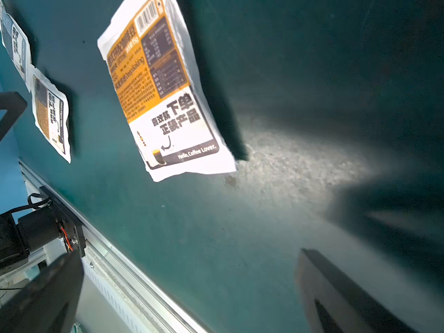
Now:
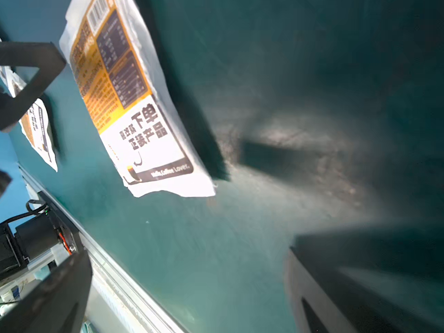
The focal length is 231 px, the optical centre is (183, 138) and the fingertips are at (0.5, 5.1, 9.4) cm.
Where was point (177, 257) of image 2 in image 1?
[190, 238]
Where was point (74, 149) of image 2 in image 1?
[90, 142]
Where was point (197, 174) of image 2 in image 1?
[223, 153]
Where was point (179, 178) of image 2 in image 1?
[204, 158]
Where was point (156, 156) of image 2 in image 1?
[186, 139]
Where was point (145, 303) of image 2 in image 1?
[151, 292]
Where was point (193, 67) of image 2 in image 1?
[225, 66]
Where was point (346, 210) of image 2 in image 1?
[344, 178]
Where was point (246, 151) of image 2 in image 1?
[265, 134]
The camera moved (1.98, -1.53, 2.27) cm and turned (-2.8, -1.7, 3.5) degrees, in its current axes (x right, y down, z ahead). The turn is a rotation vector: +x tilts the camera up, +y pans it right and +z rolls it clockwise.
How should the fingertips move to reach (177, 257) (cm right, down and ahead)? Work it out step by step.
Same point in image 1: (190, 238)
Lens distortion: small
With the camera's turn undone = (190, 238) rotated by (2.8, 1.7, -3.5) degrees = (202, 224)
Parallax in y = 224 - 257 = -33 px
Pixels from centre = 224 - 138 = 86 px
Depth = (focal length × move down - pixels from centre × move ahead) / parallax = (231 × (-1.53) - 86 × 2.27) / (-33) = (-353.43 - 195.22) / (-33) = -548.65 / (-33) = 16.6 cm
Right of the camera ≈ -0.4 cm
Down from the camera ≈ 8.0 cm
Offset = (right, down, depth) - fingertips = (-0.4, 8.0, 16.6) - (0.5, 5.1, 9.4) = (-0.9, 2.9, 7.2) cm
Between the fingers? no
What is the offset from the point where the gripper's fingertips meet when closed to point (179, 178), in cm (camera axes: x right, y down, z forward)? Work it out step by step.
Same point in image 1: (204, 158)
Lens distortion: small
With the camera's turn undone = (204, 158) rotated by (2.8, 1.7, -3.5) degrees = (212, 145)
Parallax in x = 212 - 179 = 33 px
Pixels from centre = 212 - 183 = 29 px
Depth = (focal length × move right - pixels from centre × move ahead) / parallax = (231 × 1.98 - 29 × 2.27) / 33 = (457.38 - 65.83) / 33 = 391.55 / 33 = 11.9 cm
Right of the camera = (x - centre x) × depth / focal length = (179 - 183) × 11.9 / 231 = -0.2 cm
Down from the camera = (y - centre y) × depth / focal length = (178 - 138) × 11.9 / 231 = 2.1 cm
Offset = (right, down, depth) - fingertips = (-0.2, 2.1, 11.9) - (0.5, 5.1, 9.4) = (-0.7, -3.0, 2.5) cm
Between the fingers? no
